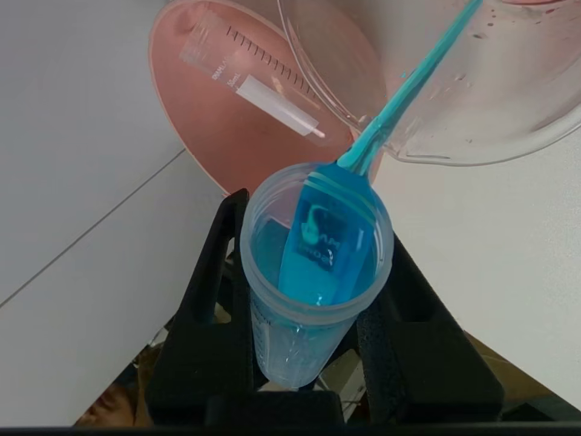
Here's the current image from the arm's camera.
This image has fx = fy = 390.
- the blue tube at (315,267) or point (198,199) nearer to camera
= blue tube at (315,267)
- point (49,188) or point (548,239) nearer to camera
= point (548,239)
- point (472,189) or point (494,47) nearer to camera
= point (494,47)
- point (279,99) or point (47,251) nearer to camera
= point (279,99)
